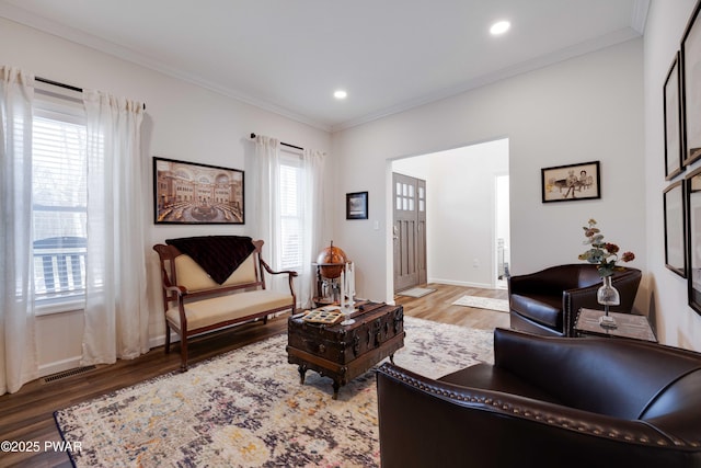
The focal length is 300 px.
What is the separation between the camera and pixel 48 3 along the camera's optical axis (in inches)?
88.6

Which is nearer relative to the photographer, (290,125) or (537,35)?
(537,35)

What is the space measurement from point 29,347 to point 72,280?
56 centimetres

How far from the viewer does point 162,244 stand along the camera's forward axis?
2.96 meters

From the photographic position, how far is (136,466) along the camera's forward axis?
1.48 meters

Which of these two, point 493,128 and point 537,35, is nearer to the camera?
point 537,35

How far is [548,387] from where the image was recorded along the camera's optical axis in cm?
128

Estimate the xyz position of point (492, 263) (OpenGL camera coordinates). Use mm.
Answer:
(2620, -546, -5547)

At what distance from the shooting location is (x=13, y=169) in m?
2.24

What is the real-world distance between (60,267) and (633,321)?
13.5 feet

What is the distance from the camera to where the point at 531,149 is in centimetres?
319

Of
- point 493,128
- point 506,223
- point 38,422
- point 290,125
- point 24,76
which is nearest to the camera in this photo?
point 38,422

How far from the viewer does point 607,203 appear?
2.81 m

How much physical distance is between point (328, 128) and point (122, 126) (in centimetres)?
291

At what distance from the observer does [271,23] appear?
252 centimetres

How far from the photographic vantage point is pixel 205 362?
2.65 metres

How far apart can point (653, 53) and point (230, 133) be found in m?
3.97

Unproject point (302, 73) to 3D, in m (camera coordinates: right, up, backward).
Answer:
(-0.53, 1.78, -3.35)

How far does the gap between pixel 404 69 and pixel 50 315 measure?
13.1 ft

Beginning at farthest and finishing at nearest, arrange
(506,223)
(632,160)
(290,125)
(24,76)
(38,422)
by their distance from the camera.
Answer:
(506,223)
(290,125)
(632,160)
(24,76)
(38,422)

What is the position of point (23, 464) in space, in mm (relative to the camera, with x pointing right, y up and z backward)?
(-1657, -1165, -1521)

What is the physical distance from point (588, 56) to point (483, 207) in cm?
304

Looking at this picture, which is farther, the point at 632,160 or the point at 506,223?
the point at 506,223
